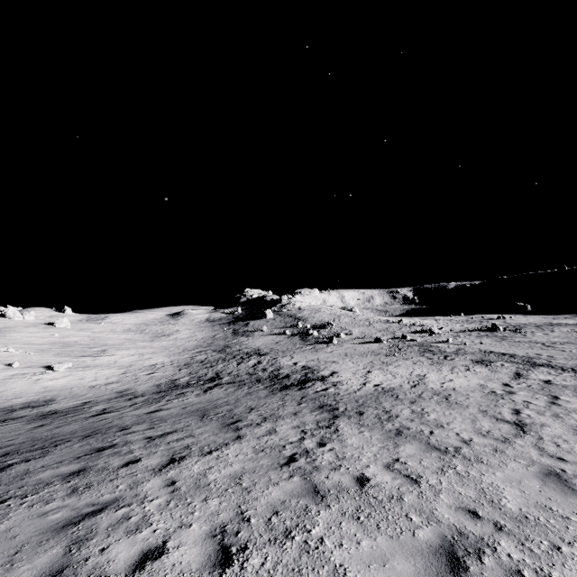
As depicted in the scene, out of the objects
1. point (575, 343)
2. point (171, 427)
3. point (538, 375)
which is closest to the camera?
point (171, 427)

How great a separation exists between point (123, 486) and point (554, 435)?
1182 cm

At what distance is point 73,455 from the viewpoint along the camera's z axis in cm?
827

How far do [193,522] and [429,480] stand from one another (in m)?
4.76

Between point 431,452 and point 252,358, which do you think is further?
point 252,358

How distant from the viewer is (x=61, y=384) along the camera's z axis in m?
25.5

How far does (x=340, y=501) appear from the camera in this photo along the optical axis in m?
5.37

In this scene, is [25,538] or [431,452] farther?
[431,452]

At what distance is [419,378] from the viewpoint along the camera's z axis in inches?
763

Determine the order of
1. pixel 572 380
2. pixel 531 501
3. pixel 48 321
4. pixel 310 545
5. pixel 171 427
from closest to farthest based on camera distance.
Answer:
pixel 310 545 → pixel 531 501 → pixel 171 427 → pixel 572 380 → pixel 48 321

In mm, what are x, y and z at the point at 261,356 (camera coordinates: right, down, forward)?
(-3469, 8877, 37625)

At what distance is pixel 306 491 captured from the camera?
18.9 feet

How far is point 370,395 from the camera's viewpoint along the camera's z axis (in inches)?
589

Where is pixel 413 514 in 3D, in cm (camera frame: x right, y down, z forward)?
(214, 387, 494)

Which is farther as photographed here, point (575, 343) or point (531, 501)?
point (575, 343)

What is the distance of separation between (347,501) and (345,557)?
1.45m

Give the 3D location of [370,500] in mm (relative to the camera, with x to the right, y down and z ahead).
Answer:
(1538, 3959, 5379)

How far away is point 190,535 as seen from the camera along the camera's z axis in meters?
4.50

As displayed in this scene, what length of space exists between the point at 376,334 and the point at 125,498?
5207 cm

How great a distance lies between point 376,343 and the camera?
138 feet

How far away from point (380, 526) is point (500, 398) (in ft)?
40.0

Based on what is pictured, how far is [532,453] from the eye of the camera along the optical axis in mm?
7406

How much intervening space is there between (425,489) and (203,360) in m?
35.7
